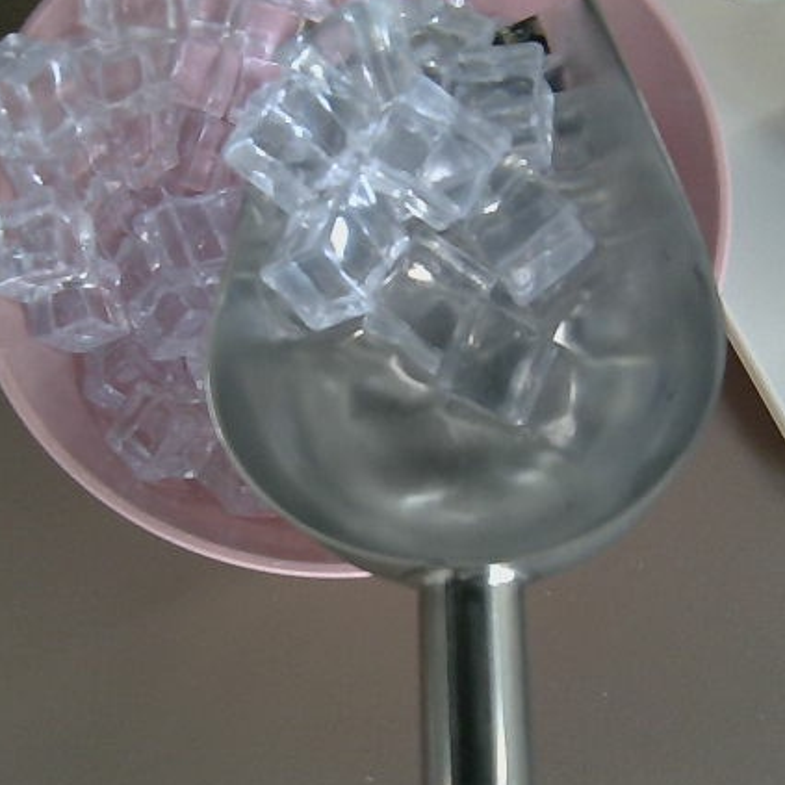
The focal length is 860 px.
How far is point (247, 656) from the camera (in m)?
0.29
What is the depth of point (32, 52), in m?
0.22
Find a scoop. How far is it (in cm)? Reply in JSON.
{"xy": [459, 503], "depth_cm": 13.4}
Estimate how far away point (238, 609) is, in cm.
29.3
